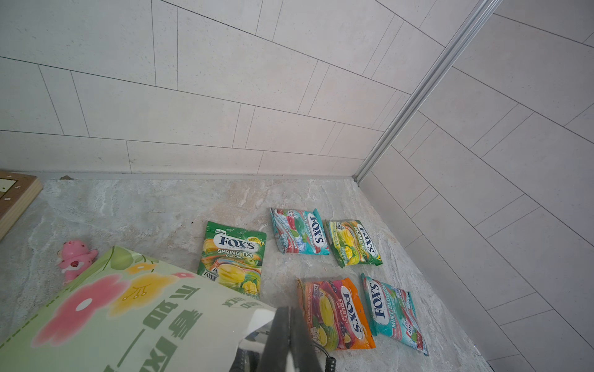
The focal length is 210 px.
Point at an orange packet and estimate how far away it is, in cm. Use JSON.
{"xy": [331, 304], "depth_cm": 42.9}
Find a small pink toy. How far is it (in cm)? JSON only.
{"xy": [75, 257], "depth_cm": 32.1}
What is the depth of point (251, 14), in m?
0.388
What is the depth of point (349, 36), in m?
0.485
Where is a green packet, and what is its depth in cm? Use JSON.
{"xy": [353, 248], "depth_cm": 55.0}
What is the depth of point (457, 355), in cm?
50.0
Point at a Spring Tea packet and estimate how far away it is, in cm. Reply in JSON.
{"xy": [232, 259], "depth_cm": 41.8}
